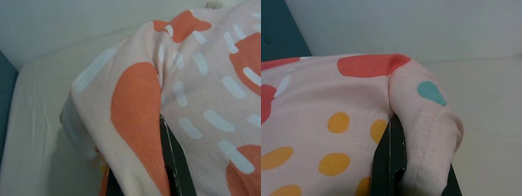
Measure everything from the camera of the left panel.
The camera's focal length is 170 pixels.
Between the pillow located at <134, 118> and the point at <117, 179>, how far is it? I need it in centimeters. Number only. 2.6
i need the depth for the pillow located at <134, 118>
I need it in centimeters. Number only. 7.6
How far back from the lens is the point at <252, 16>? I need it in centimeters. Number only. 14.6
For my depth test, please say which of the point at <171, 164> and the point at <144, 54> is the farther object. point at <144, 54>
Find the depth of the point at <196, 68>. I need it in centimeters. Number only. 11.0
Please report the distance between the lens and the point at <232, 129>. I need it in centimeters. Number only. 8.8
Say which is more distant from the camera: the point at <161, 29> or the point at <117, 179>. point at <161, 29>
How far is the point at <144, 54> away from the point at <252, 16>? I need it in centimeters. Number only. 11.4
